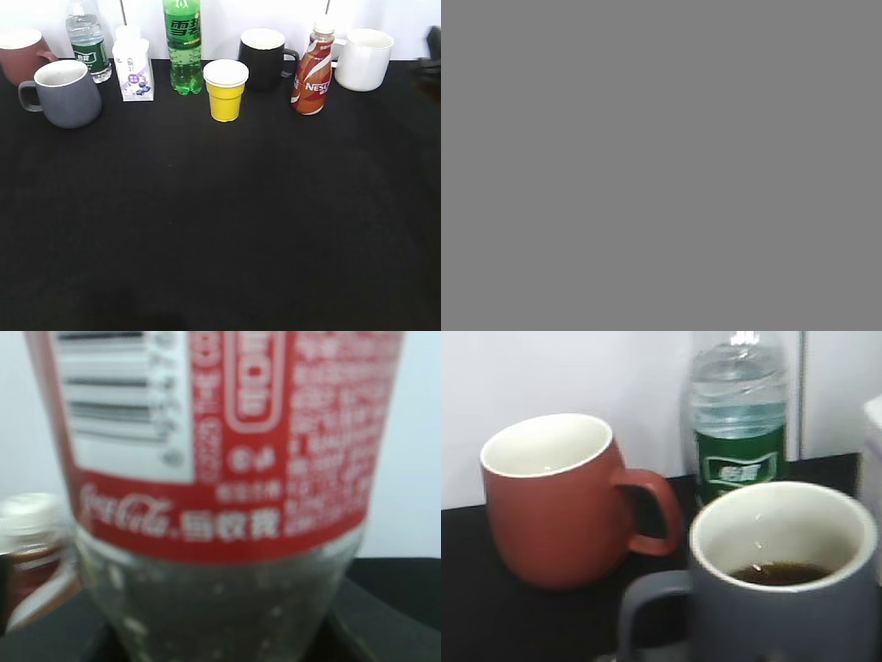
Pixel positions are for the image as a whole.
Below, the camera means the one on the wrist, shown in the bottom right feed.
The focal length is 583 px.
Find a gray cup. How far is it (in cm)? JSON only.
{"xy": [787, 609], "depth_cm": 22.3}
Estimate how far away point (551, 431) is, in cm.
36.6
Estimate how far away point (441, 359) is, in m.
0.382
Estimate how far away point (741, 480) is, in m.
0.347
